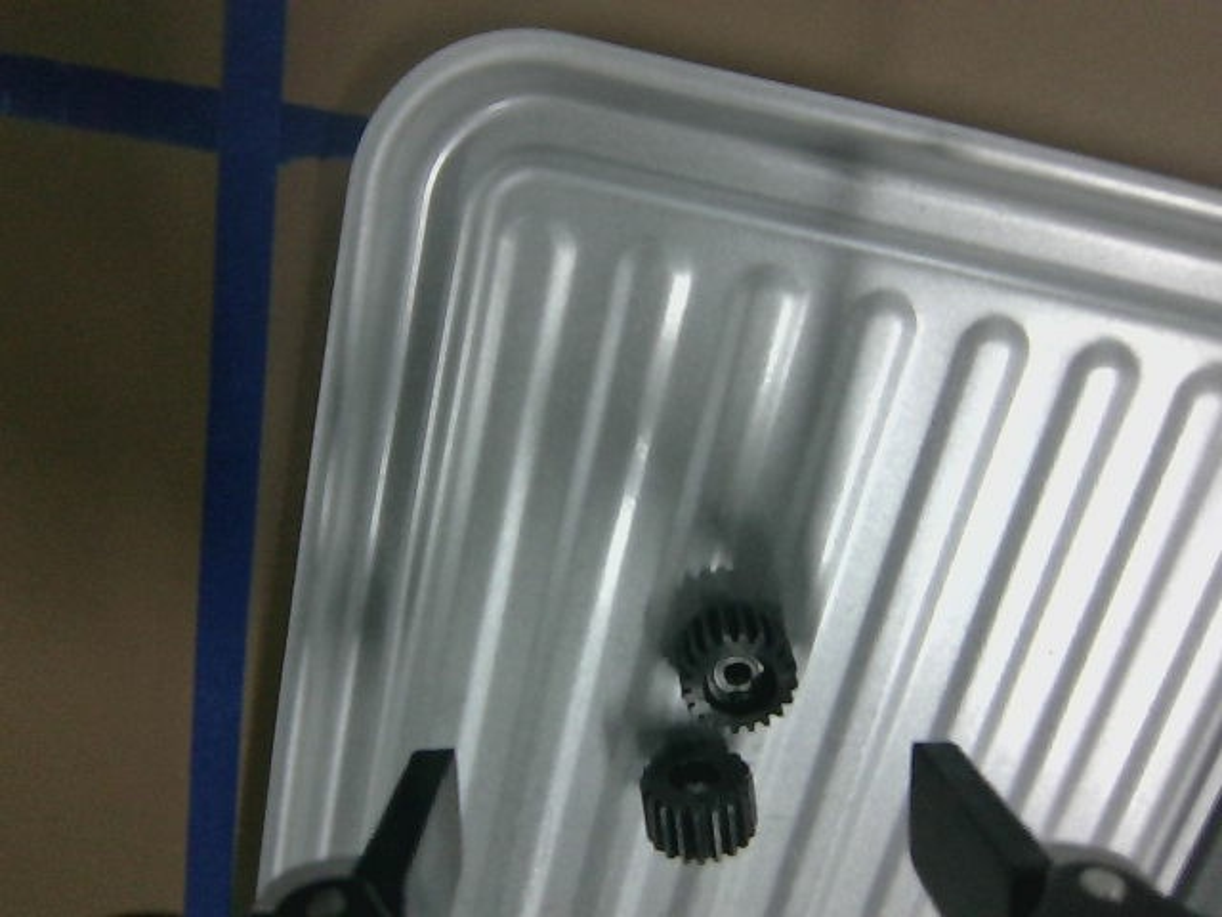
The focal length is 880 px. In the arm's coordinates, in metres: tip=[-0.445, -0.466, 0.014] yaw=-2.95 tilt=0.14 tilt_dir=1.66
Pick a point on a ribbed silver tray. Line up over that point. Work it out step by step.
Ribbed silver tray: pixel (673, 319)
Where the gripper would land: (677, 738)
Error right in the image ≈ -0.001 m
Error up in the image ≈ 0.083 m
Image right, in the arm's axes = (cos(yaw), sin(yaw)) = (cos(-2.95), sin(-2.95)) = (-0.982, -0.190)
Image up, in the arm's axes = (-sin(yaw), cos(yaw)) = (0.190, -0.982)
Move = error right × image right + error up × image up = -0.001 × (-0.982, -0.190) + 0.083 × (0.190, -0.982) = (0.017, -0.081) m
Goal = tip + move = (-0.445, -0.466) + (0.017, -0.081) = (-0.428, -0.547) m
Length of the move = √(0.017² + (-0.081)²) = 0.083 m
Lined up already (within 0.02 m)? 0.083 ≥ 0.02, so no
